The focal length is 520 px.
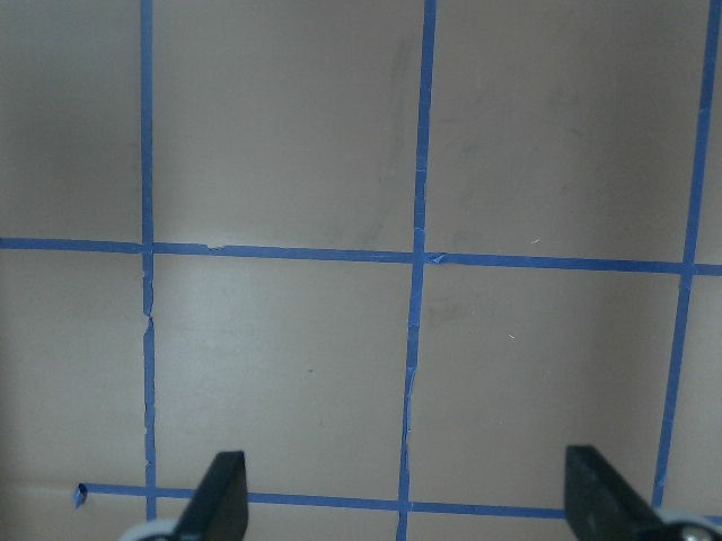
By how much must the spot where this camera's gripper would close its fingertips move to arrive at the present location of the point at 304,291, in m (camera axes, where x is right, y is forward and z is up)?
(-0.065, 0.312, 0.041)

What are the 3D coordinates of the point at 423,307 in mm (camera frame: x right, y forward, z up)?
(55, 470, -31)

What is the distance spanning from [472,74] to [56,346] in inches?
17.56

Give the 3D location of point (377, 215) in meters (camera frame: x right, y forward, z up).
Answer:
(0.013, 0.462, 0.050)

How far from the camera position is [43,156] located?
1.529ft

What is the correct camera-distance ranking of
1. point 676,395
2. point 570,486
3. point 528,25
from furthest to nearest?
point 676,395
point 528,25
point 570,486

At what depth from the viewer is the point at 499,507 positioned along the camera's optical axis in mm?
490

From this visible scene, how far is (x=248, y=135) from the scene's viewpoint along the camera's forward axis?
458 millimetres

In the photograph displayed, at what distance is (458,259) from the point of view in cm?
46.5

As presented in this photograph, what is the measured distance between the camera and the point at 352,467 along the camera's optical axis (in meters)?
0.490

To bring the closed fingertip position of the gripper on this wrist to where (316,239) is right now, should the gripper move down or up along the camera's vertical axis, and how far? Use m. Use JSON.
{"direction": "up", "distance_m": 0.087}

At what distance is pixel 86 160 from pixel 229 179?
129 millimetres

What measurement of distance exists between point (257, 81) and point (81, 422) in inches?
13.91

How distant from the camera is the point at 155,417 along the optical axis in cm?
48.8

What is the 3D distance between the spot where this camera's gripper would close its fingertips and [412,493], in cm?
36.4

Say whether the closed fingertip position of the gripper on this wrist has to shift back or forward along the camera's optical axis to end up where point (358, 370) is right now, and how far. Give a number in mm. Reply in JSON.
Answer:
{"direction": "forward", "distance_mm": 319}

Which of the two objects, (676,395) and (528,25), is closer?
(528,25)

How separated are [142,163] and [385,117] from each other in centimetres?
21.8

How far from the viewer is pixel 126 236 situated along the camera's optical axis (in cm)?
47.1

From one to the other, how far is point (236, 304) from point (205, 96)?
0.185m

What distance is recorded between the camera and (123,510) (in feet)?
1.640

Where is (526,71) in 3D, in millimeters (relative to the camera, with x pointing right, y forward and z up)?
(139, 444, 171)

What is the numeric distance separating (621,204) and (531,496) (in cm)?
27.9

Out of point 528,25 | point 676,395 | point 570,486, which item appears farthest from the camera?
point 676,395

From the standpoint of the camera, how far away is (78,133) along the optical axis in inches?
18.22

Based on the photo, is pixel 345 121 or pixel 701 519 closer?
pixel 345 121

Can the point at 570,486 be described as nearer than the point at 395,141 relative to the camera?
Yes
